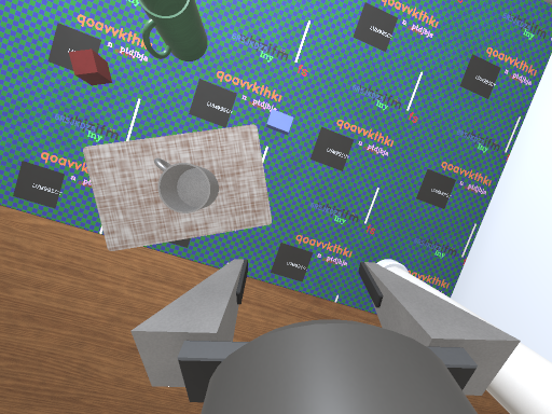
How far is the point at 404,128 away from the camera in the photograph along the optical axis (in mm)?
480

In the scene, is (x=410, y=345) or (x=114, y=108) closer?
(x=410, y=345)

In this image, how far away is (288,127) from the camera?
1.421 feet

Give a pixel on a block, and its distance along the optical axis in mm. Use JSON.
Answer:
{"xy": [279, 122], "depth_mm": 431}

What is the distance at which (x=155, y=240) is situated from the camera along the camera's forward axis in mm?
452

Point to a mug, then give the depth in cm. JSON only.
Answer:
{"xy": [185, 187], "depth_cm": 44.2}

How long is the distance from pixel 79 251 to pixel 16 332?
0.541 m

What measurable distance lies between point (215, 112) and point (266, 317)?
3.728 feet

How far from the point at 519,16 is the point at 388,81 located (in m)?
0.343

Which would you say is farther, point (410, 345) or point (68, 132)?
point (68, 132)

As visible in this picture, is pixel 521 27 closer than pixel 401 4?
No

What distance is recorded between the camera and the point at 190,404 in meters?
1.216

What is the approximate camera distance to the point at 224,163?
1.472 feet

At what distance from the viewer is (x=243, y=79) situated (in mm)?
438

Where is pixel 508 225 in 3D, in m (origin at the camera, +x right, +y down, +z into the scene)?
(0.519, 0.042, 0.467)

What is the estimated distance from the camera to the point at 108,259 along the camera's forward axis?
1.094 metres

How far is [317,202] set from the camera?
0.478 m

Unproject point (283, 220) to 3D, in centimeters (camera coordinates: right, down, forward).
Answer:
(1.6, 3.1, 47.5)

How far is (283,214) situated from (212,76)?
325 mm
